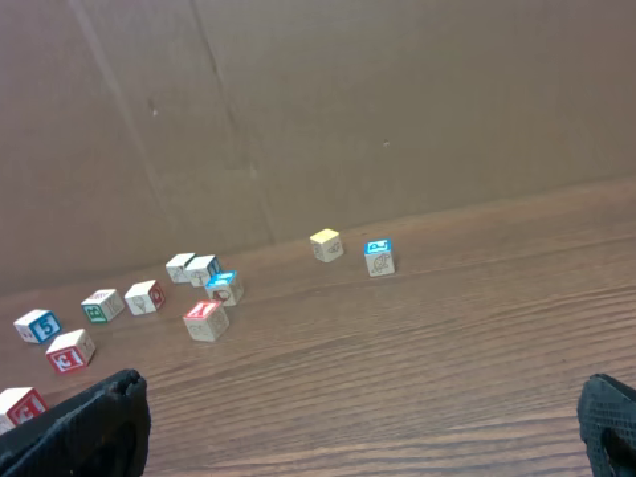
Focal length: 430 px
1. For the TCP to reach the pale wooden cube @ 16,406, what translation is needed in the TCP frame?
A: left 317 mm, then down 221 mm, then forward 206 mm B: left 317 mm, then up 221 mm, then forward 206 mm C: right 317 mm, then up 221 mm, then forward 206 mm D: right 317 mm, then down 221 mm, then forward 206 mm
A: left 317 mm, then down 221 mm, then forward 206 mm
